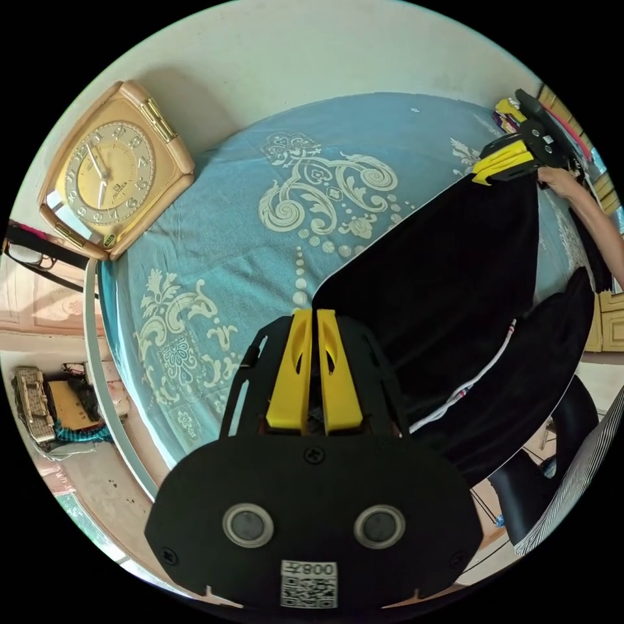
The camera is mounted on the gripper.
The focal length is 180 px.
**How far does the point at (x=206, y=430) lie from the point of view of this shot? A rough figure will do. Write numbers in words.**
Thirty-four centimetres.

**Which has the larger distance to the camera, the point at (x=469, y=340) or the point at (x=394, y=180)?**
The point at (x=394, y=180).

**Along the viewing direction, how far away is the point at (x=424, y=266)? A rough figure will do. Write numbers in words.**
Twenty-nine centimetres.

